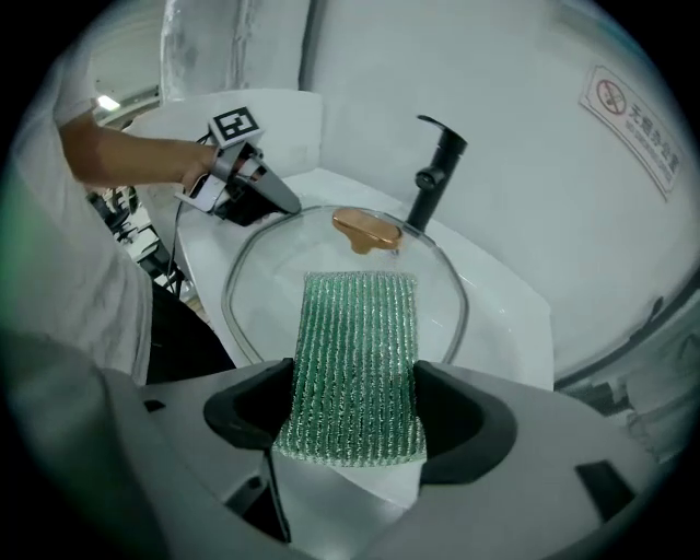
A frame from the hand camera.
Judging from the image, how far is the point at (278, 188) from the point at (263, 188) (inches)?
0.9 inches

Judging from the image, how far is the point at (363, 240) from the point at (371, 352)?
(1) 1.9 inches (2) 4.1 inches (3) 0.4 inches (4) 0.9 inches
2

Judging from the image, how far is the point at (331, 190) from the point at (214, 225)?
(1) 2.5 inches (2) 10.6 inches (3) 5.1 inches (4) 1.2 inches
2

